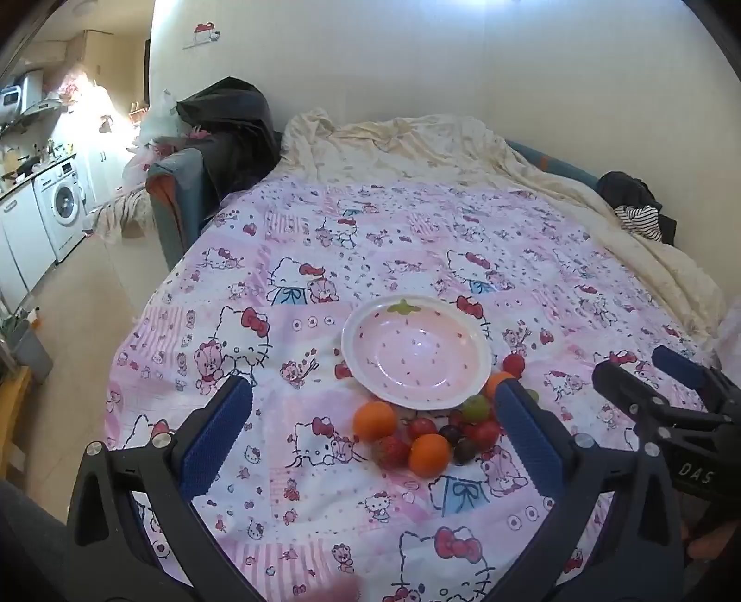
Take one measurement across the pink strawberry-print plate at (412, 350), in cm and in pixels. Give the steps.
True span ≈ 19.7 cm
Opposite edges: (341, 333), (490, 370)
Span in the image = √((490 - 341)² + (370 - 333)²) = 154 px
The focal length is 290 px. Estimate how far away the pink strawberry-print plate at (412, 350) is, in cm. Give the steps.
Depth = focal length · true span / span in the image = 290 · 19.7 / 154 = 37.1 cm
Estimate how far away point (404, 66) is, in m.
1.242
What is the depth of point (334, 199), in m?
0.767
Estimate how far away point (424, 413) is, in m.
0.300
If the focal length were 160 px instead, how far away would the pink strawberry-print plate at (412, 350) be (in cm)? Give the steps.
Depth = focal length · true span / span in the image = 160 · 19.7 / 154 = 20.5 cm
